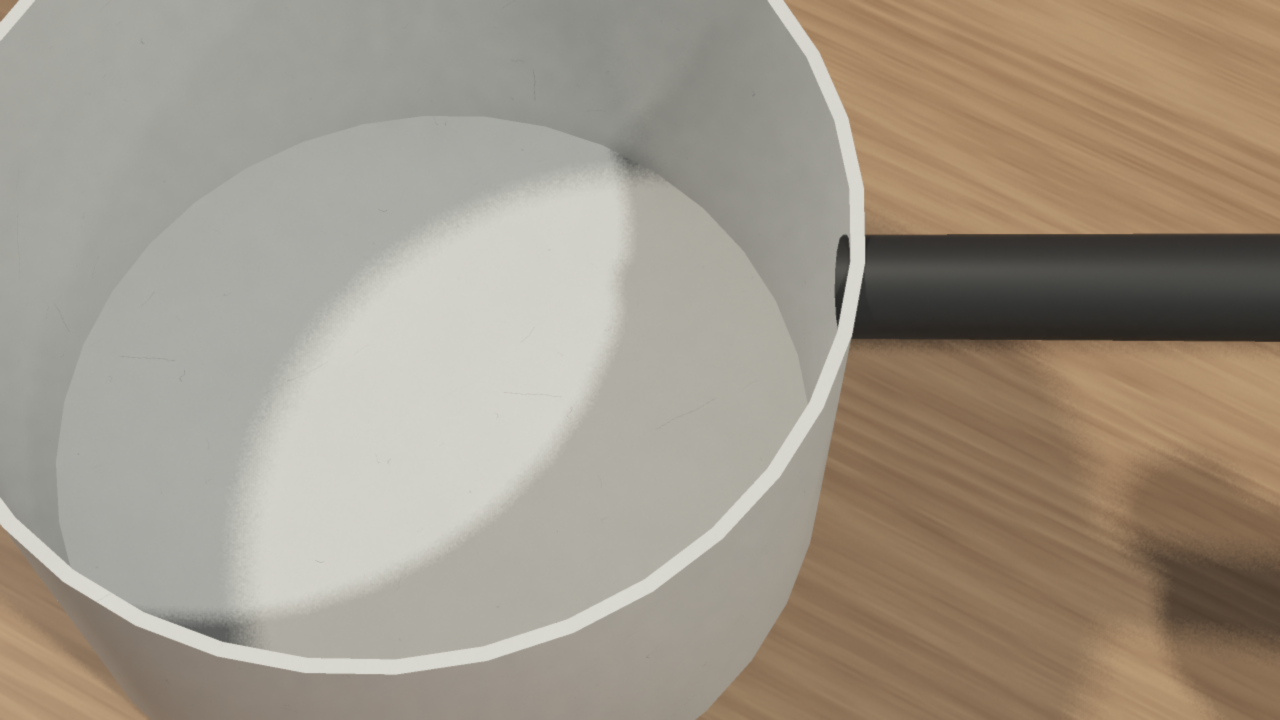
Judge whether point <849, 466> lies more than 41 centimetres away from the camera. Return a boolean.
true

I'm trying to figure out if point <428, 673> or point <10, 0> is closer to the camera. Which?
Point <428, 673> is nearer the lens.

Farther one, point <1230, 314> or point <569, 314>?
Farther: point <569, 314>

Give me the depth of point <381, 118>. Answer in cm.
Roughly 65.1 centimetres from the viewpoint.

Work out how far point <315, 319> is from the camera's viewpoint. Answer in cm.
Looks like 62.7 centimetres.

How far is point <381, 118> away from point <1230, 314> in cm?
Around 25.2 centimetres, point to point.

